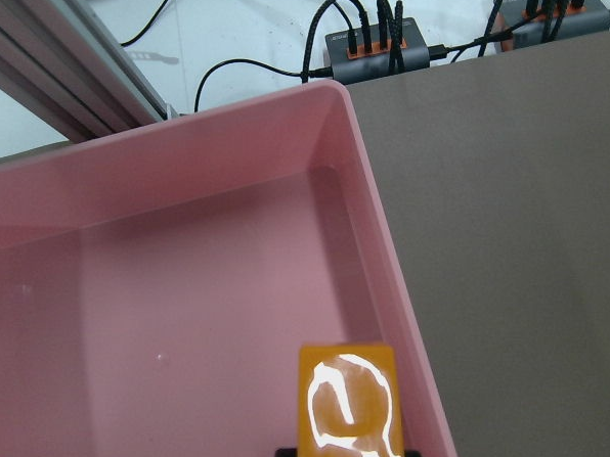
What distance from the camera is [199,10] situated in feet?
1.746

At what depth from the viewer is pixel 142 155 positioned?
28.6cm

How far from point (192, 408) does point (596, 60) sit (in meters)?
0.390

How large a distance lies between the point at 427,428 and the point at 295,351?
10.9 cm

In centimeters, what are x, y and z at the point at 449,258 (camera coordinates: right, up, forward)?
(10.1, -2.1, 33.0)

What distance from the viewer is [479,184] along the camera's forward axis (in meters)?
0.341

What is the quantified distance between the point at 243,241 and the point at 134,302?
8.9 cm

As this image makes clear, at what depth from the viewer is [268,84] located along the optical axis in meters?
0.500

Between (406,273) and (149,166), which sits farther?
(406,273)

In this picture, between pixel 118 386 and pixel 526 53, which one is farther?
pixel 526 53

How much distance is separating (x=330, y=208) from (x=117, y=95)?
159 millimetres

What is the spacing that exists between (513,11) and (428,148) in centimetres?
22.0

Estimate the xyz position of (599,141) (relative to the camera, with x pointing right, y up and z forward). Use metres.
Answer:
(0.214, 0.063, 0.340)

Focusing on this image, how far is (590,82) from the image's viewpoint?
1.154 ft

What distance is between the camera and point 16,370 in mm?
340

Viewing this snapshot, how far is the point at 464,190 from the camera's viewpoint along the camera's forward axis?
1.120ft

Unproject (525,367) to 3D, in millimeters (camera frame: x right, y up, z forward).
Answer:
(144, -91, 309)

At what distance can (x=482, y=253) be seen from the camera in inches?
12.96

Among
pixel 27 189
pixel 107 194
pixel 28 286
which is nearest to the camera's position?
pixel 27 189

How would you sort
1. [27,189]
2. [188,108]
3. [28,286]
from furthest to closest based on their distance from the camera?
1. [188,108]
2. [28,286]
3. [27,189]

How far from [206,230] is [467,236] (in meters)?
0.189

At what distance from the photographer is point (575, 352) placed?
308 mm

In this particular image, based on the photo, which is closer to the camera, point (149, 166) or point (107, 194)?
point (149, 166)
